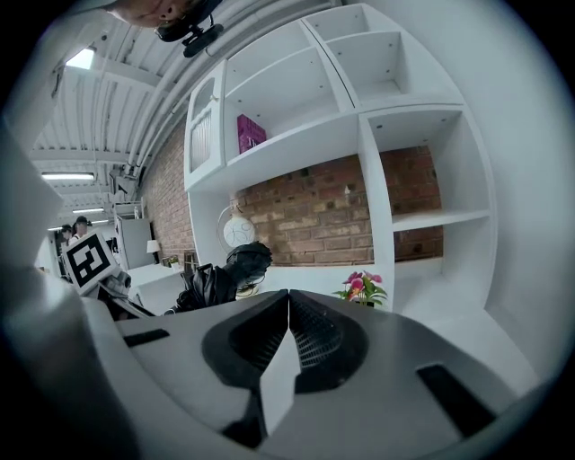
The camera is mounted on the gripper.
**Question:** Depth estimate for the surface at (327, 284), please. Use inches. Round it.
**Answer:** The surface at (327, 284) sits about 20 in away.

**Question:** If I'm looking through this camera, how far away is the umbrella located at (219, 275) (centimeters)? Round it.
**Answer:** The depth is 21 cm.

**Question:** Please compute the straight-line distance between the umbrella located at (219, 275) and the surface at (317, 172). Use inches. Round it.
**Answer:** That's roughly 22 in.

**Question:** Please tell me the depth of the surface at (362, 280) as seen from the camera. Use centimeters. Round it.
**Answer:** I'd estimate 28 cm.

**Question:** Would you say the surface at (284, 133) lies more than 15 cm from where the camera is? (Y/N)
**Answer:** Y

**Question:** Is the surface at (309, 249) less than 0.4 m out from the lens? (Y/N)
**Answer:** N

